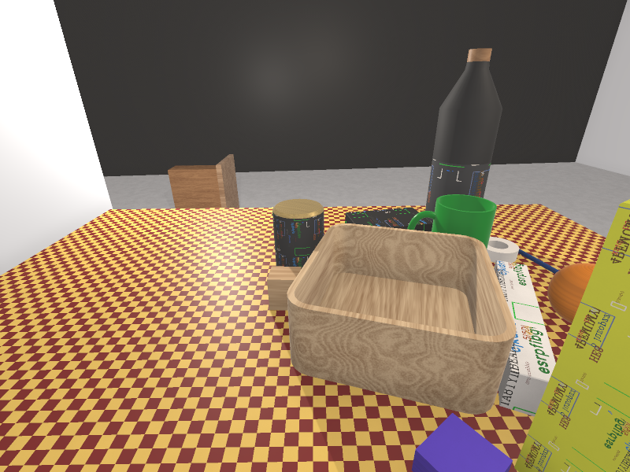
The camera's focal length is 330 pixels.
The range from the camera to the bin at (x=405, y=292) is 17.9 in.
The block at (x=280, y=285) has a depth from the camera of 16.1 in.
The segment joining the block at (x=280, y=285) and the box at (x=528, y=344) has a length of 10.5 in.
